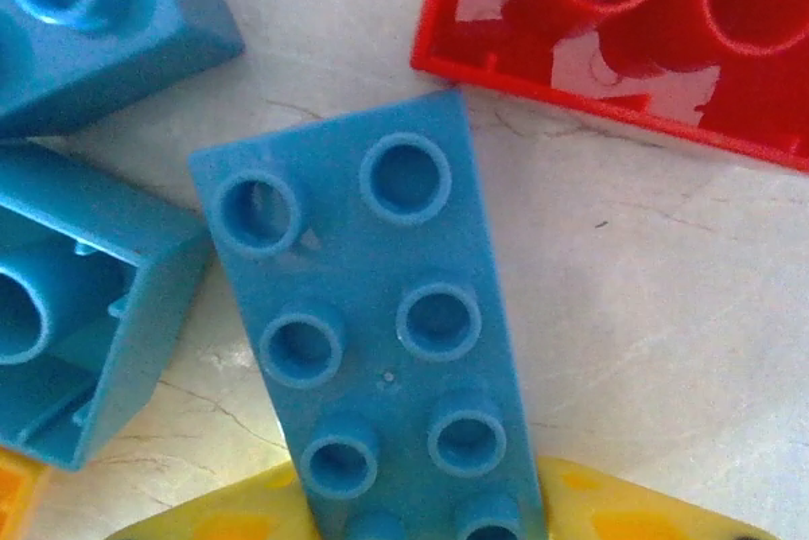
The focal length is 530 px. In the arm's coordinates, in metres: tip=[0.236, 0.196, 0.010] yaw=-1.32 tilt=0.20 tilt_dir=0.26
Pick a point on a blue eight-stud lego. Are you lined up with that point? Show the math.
Blue eight-stud lego: at (370, 325)
Where the gripper would land: (432, 484)
Offset right in the picture: about -0.007 m
Offset up in the picture: about 0.037 m
Picture right, in the arm's axes = (cos(yaw), sin(yaw)) = (cos(-1.32), sin(-1.32)) = (0.248, -0.969)
Picture up, in the arm's axes = (-sin(yaw), cos(yaw)) = (0.969, 0.248)
Move = offset right * picture right + offset up * picture up = -0.007 * (0.248, -0.969) + 0.037 * (0.969, 0.248) = (0.034, 0.016) m
Goal = tip + move = (0.236, 0.196) + (0.034, 0.016) = (0.270, 0.212) m
Length of the move = sqrt(0.034^2 + 0.016^2) = 0.038 m
Lined up (within 0.02 m)? 0.038 >= 0.02, so no
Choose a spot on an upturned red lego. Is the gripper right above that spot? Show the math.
Upturned red lego: at (660, 41)
Where the gripper would land: (432, 484)
Offset right in the picture: about 0.026 m
Offset up in the picture: about 0.069 m
Picture right, in the arm's axes = (cos(yaw), sin(yaw)) = (cos(-1.32), sin(-1.32)) = (0.248, -0.969)
Picture up, in the arm's axes = (-sin(yaw), cos(yaw)) = (0.969, 0.248)
Move = offset right * picture right + offset up * picture up = 0.026 * (0.248, -0.969) + 0.069 * (0.969, 0.248) = (0.073, -0.008) m
Goal = tip + move = (0.236, 0.196) + (0.073, -0.008) = (0.309, 0.188) m
Length of the move = sqrt(0.073^2 + (-0.008)^2) = 0.073 m
Lined up (within 0.02 m)? 0.073 >= 0.02, so no
